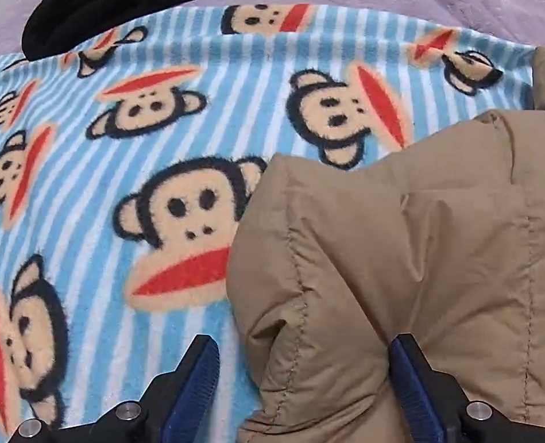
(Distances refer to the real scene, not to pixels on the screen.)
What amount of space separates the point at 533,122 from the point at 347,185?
0.117 meters

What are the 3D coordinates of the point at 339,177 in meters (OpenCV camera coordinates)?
(0.022, -0.015, 0.117)

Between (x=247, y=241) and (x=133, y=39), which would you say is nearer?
(x=247, y=241)

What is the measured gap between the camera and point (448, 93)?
199mm

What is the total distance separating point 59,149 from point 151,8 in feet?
0.694

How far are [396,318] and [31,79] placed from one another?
0.350 meters

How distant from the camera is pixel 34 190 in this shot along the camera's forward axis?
17.1 centimetres

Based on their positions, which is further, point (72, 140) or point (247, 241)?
point (72, 140)

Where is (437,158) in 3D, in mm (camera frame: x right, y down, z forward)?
(69, -28, 137)

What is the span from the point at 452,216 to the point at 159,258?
0.376 ft

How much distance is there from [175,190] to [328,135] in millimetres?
85

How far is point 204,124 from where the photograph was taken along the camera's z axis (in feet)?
0.635

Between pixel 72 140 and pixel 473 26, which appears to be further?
pixel 473 26

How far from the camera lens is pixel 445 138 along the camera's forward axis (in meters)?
0.144

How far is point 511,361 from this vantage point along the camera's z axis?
0.276 feet

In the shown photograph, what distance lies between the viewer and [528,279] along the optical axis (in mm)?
94

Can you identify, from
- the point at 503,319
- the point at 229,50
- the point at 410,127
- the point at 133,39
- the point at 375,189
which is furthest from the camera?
the point at 133,39

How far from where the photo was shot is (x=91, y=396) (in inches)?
4.47

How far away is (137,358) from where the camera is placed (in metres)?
0.123

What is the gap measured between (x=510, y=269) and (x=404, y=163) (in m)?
0.063

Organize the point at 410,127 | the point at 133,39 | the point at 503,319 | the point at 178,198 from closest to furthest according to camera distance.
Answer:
the point at 503,319 → the point at 178,198 → the point at 410,127 → the point at 133,39

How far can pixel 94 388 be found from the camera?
0.116m

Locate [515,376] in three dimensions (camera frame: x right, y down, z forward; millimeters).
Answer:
(74, 47, 82)
